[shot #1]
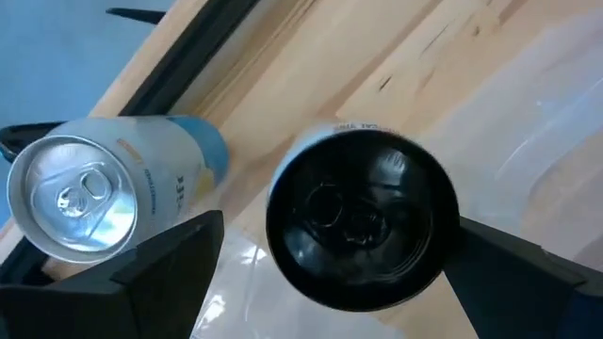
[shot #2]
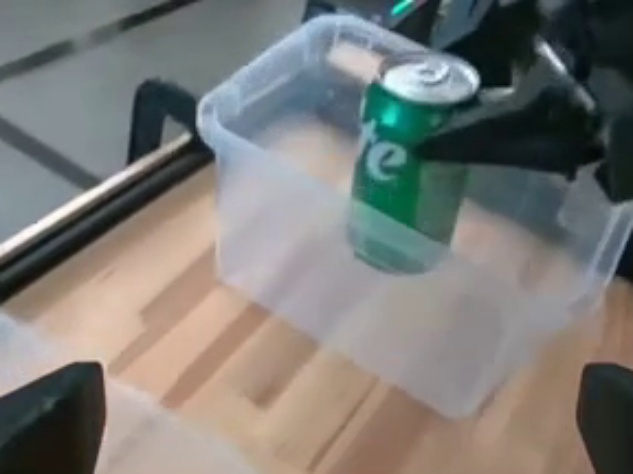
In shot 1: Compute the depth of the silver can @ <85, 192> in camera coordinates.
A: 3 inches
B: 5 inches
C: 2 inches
B

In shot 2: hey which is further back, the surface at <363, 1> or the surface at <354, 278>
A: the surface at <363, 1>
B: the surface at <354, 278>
A

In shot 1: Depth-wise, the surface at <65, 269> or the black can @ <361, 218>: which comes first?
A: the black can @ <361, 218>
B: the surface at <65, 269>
A

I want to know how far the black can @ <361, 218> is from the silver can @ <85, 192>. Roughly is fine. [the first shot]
4 inches.

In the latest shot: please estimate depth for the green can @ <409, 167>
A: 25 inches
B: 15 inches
B

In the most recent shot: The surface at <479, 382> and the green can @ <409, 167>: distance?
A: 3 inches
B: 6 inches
B

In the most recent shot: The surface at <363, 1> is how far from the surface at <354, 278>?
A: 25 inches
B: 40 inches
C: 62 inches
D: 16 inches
C

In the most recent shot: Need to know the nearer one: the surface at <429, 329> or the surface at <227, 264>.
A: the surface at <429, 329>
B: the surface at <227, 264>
A

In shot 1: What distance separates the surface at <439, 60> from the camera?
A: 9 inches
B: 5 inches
A

